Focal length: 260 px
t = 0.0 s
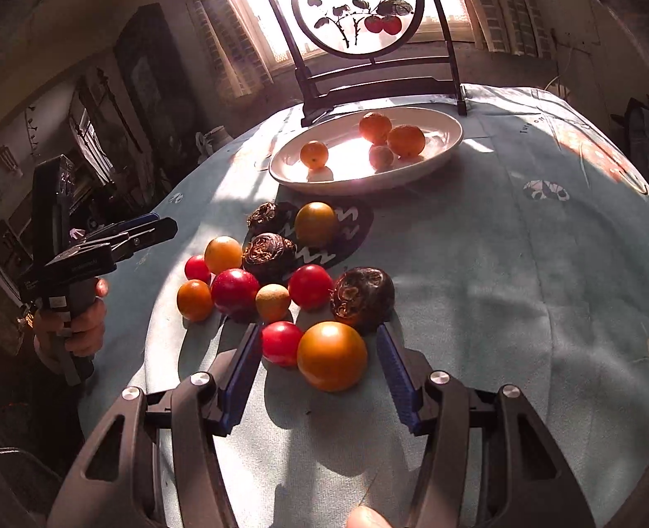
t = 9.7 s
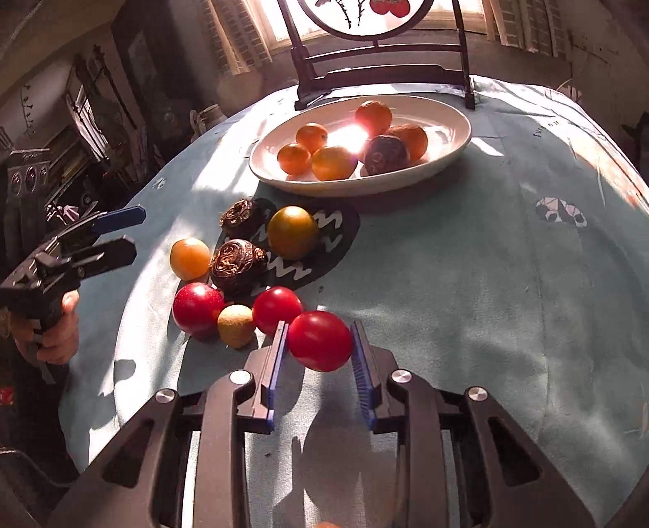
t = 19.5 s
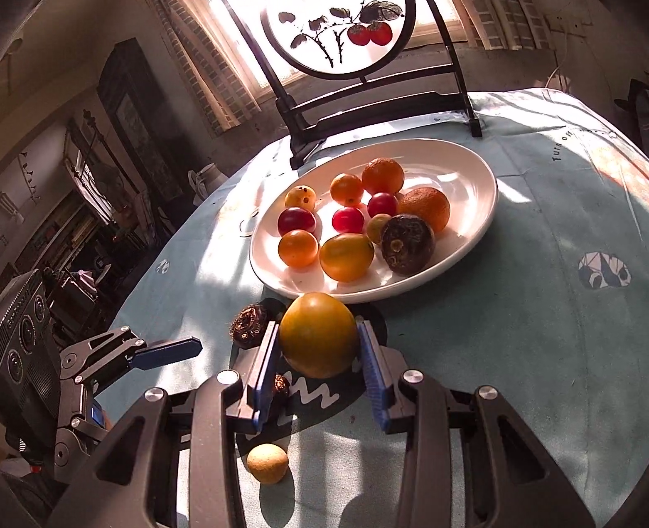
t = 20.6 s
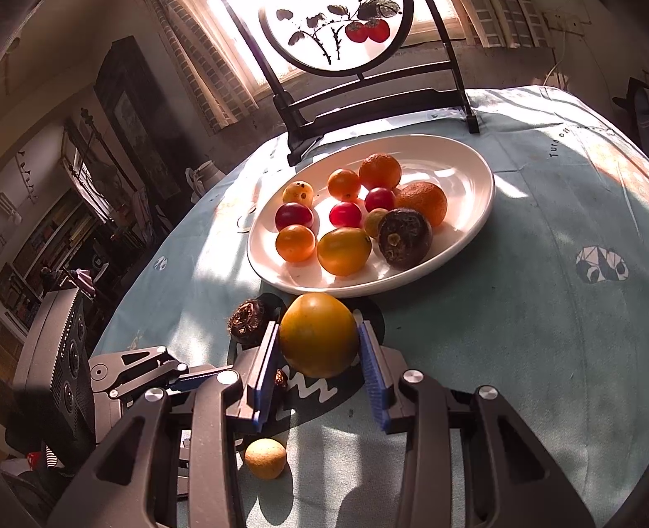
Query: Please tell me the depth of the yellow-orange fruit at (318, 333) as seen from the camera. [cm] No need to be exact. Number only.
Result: 11
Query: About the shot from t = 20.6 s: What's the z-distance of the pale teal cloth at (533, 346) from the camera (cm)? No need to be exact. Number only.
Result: 11
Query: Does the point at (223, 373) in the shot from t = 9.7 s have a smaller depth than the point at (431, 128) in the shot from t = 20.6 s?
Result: Yes.
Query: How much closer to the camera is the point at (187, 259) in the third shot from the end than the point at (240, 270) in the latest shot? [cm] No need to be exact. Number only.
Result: 10
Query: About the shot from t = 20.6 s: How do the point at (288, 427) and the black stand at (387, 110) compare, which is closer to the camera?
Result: point at (288, 427)
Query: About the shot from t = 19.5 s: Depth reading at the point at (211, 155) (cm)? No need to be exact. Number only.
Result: 143
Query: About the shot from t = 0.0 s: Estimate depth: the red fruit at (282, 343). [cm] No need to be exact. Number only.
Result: 15
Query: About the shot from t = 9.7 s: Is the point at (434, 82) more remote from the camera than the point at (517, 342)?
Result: Yes.
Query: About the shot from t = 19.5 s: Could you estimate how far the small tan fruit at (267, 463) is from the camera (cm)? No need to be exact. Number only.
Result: 11
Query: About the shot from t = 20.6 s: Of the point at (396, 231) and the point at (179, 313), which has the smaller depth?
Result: point at (396, 231)
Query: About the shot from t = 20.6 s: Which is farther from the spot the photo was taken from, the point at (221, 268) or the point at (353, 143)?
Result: point at (353, 143)
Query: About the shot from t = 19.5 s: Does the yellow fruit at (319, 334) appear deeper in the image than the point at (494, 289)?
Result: No.
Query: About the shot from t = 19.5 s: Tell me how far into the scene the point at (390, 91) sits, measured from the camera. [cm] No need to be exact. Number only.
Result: 83
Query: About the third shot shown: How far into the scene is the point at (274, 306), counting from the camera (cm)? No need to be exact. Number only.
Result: 23
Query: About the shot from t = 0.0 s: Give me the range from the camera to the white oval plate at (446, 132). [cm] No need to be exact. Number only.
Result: 28
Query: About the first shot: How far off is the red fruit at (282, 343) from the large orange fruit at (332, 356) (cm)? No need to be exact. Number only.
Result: 4
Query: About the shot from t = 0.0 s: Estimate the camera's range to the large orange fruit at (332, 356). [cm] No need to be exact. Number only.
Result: 12
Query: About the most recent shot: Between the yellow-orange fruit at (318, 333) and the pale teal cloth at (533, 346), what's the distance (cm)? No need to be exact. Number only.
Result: 13
